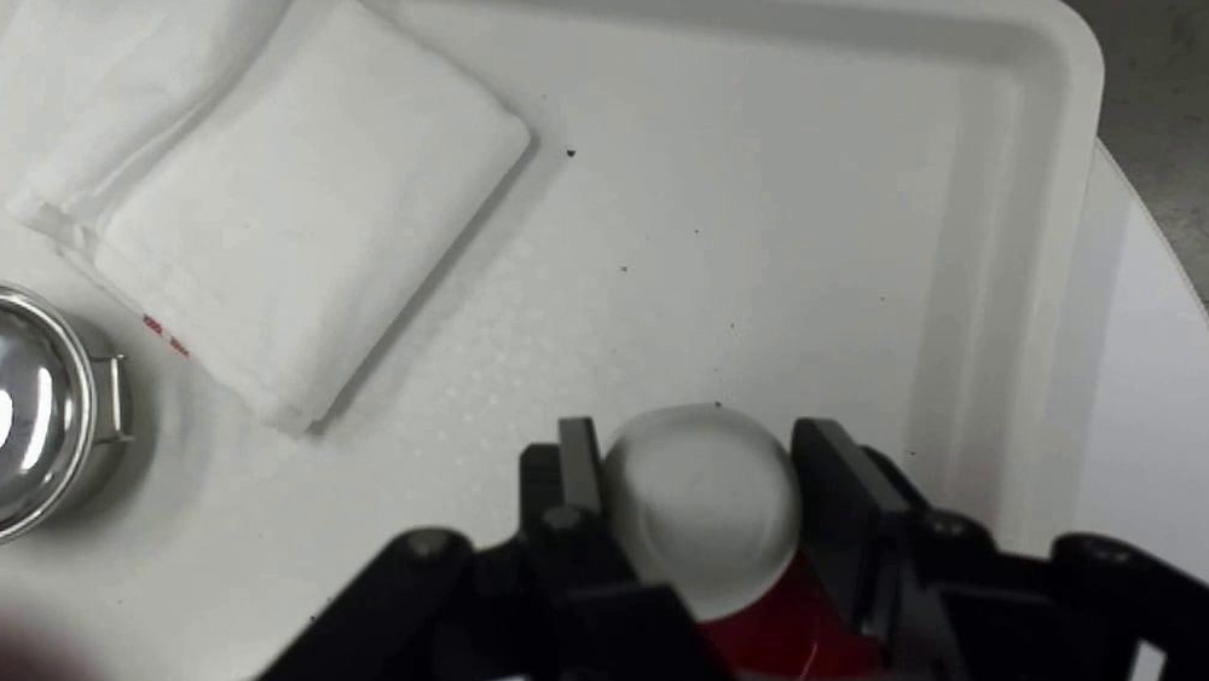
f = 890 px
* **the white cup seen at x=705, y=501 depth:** 6.1 inches
